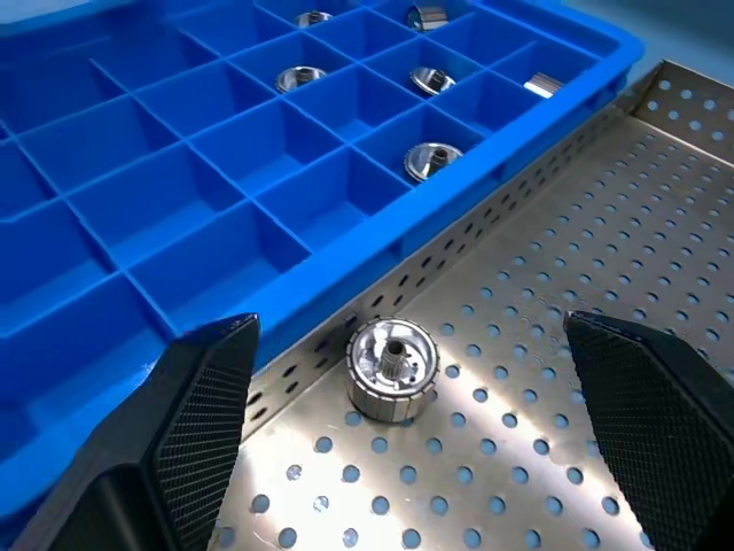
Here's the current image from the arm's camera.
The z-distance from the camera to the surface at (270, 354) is 16 centimetres.
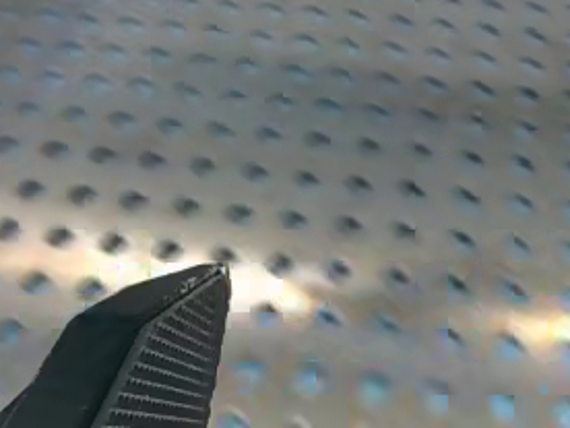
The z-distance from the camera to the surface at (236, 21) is 30 centimetres.
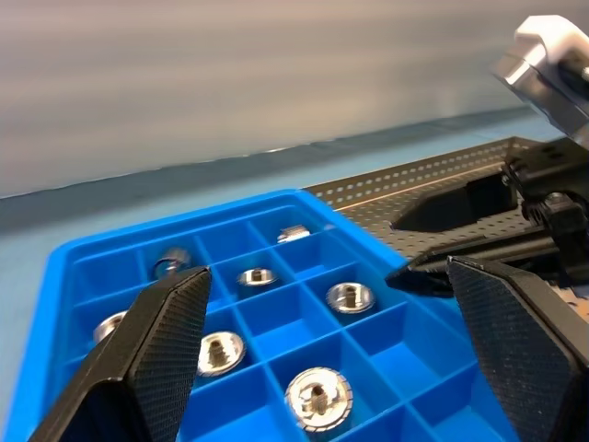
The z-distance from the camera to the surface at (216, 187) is 52 centimetres.
